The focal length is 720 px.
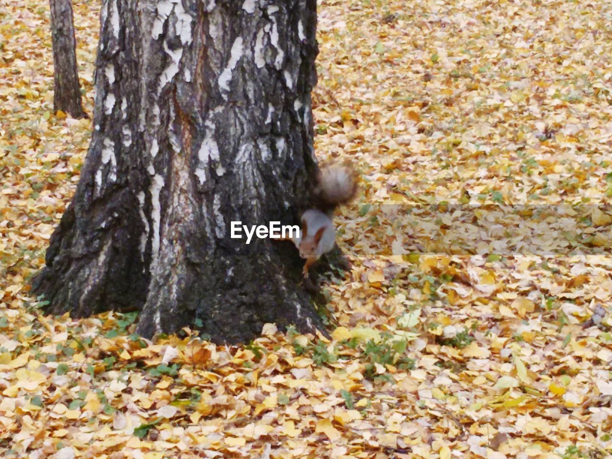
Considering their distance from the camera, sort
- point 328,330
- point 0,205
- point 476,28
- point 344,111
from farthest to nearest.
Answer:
point 476,28 → point 344,111 → point 0,205 → point 328,330

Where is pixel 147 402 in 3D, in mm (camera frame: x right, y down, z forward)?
(-652, 716, 2979)

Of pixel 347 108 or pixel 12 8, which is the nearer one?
pixel 347 108

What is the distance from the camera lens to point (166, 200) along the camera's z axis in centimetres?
339

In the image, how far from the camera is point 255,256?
3420mm

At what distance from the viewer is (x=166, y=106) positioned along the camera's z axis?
328 cm

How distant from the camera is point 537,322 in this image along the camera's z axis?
3766 mm

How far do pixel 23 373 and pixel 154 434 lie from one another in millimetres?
712

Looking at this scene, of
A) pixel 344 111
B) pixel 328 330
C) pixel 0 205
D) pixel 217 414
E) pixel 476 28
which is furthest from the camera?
pixel 476 28

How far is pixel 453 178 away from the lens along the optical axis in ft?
18.4

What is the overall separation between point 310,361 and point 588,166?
3.34 meters

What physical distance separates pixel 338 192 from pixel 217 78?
86 cm

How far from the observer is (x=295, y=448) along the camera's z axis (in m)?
2.77

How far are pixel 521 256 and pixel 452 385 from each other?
148cm

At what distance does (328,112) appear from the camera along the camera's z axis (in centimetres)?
692

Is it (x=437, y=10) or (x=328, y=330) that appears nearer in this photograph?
(x=328, y=330)

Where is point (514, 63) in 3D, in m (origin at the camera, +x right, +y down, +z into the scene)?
(2.21, -1.76, 7.66)

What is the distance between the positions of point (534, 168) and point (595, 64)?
2542 mm

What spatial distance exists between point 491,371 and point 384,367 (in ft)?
1.66

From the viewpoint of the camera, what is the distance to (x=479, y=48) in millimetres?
8094

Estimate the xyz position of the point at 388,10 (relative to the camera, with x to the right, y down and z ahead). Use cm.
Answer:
(105, -280, 922)

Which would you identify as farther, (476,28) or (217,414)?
(476,28)

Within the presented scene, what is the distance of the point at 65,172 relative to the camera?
18.1 ft
